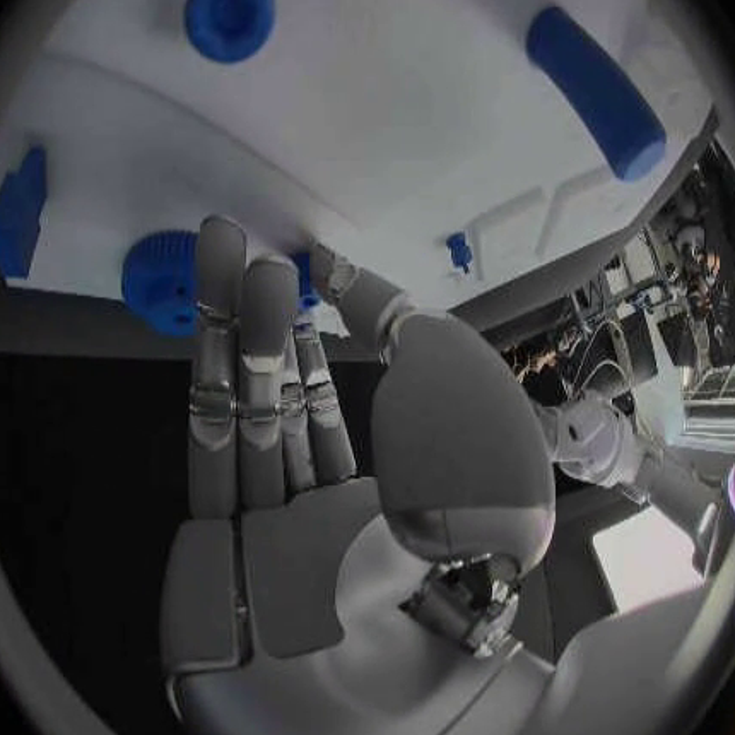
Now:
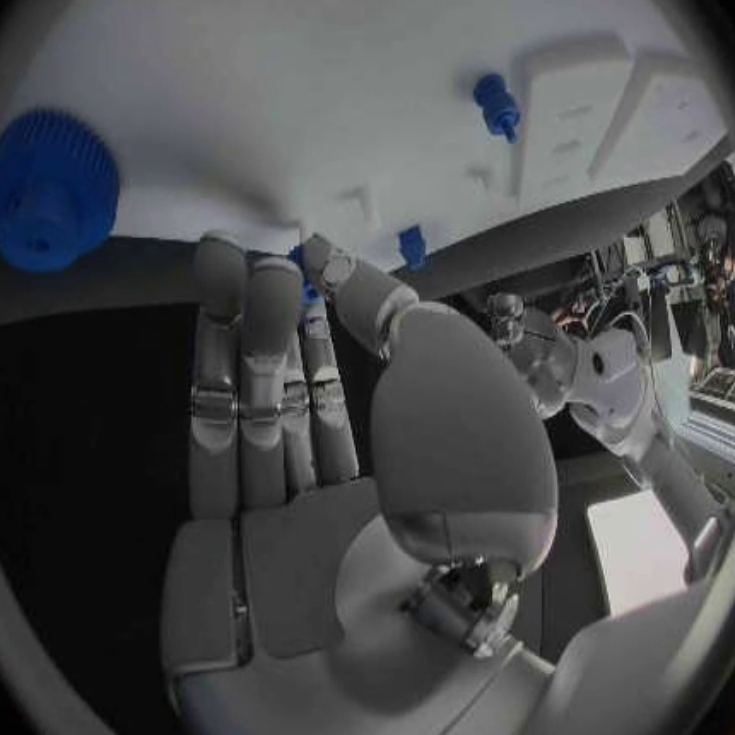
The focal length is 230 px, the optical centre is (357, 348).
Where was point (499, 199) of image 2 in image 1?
[470, 284]
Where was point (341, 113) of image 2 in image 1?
[370, 261]
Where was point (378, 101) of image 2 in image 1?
[391, 254]
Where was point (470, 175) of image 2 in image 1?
[447, 277]
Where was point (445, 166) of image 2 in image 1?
[429, 276]
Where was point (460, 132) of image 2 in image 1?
[438, 259]
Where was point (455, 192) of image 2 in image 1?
[437, 287]
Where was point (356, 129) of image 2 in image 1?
[377, 267]
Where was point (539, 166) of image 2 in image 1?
[495, 263]
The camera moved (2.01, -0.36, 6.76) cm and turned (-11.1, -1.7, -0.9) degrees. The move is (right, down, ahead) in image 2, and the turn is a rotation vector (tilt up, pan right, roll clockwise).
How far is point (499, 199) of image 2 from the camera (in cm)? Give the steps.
Match in image 1: (470, 284)
Lens distortion: too large to triangulate
Depth by eye ≈ 14.5 cm
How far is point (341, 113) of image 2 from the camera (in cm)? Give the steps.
Match in image 1: (370, 261)
Lens distortion: too large to triangulate
Depth by eye ≈ 6.9 cm
